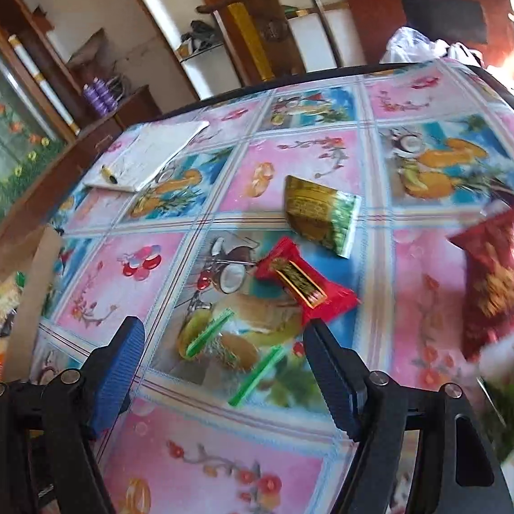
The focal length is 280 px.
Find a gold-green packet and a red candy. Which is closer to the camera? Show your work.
Gold-green packet: pixel (320, 214), depth ≈ 17.3 cm
Red candy: pixel (304, 282), depth ≈ 15.2 cm
Comparison: 15.2 < 17.3
Closer to the camera: red candy
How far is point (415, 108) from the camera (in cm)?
23.2
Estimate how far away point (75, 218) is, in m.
0.423
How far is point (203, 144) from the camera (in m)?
0.379
